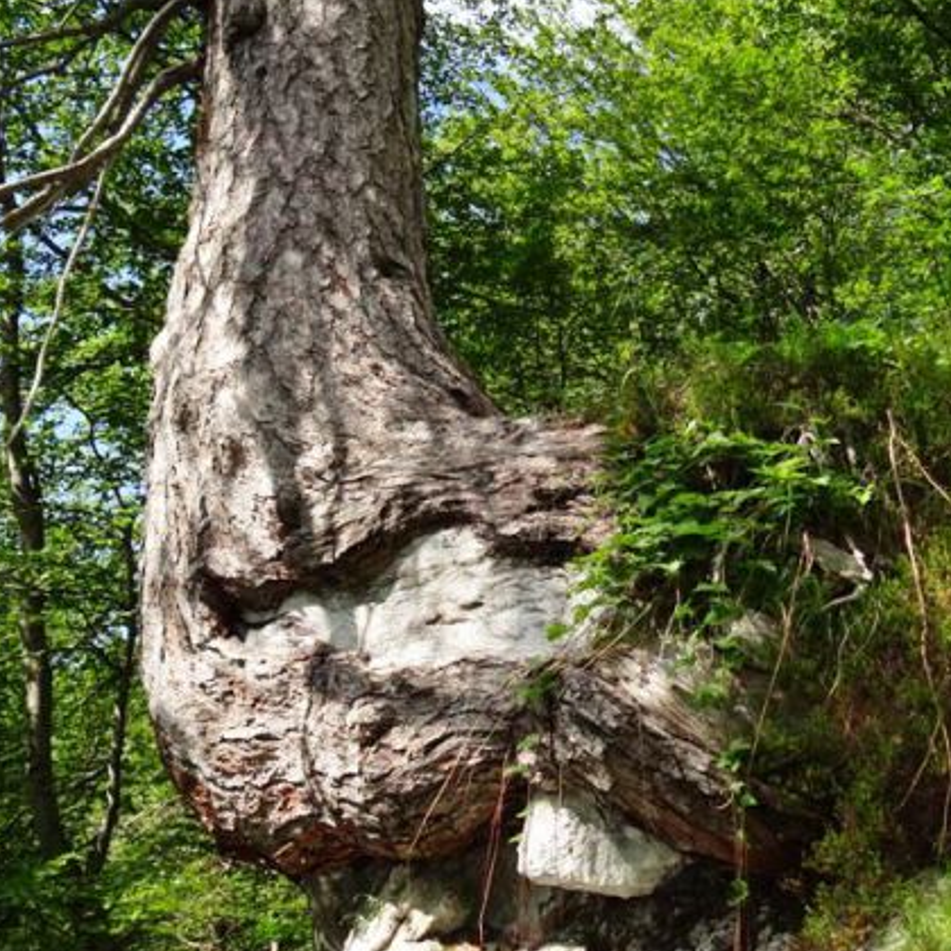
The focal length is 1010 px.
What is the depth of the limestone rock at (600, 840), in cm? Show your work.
Opposite edges: (518, 836), (683, 862)
Actual span: about 33.6 cm
Apparent span = sqrt((683 - 518)^2 + (862 - 836)^2) = 167 px
Distance from the camera = focal length * actual span / apparent span = 1010 * 33.6 / 167 = 203.2 cm
